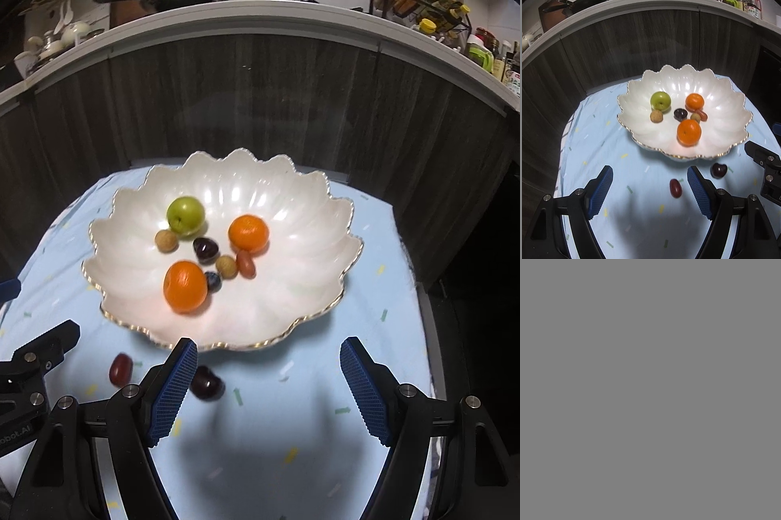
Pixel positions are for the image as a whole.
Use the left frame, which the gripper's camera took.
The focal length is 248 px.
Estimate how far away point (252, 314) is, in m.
0.234
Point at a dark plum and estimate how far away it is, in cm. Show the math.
Pixel: (205, 249)
Endpoints: (201, 237), (212, 262)
Span in pixels = sqrt((212 - 201)^2 + (262 - 237)^2) = 27 px
True span: about 3.0 cm
Distance = focal length * true span / span in pixels = 248 * 3.0 / 27 = 27.6 cm
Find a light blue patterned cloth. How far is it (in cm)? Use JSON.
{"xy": [377, 304], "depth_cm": 25.0}
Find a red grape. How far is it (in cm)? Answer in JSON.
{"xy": [121, 370], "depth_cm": 18.4}
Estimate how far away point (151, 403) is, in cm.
6.9
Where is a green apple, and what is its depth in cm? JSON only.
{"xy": [186, 214], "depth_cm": 26.8}
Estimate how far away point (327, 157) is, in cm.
50.5
